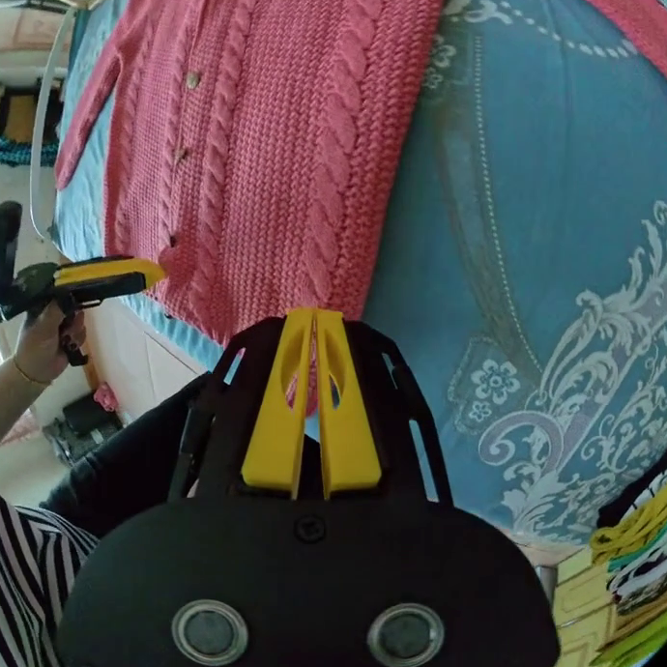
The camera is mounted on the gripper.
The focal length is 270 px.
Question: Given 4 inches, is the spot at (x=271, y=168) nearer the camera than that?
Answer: No

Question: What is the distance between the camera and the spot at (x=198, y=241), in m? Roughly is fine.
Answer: Approximately 0.22 metres.

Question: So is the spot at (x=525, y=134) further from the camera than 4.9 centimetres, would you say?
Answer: Yes

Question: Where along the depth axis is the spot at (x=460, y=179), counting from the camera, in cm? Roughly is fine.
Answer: Looks like 14 centimetres.

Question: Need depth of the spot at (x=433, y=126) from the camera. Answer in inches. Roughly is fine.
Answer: About 5 inches.

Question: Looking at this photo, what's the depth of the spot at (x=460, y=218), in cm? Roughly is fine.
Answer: I'd say 15 centimetres.

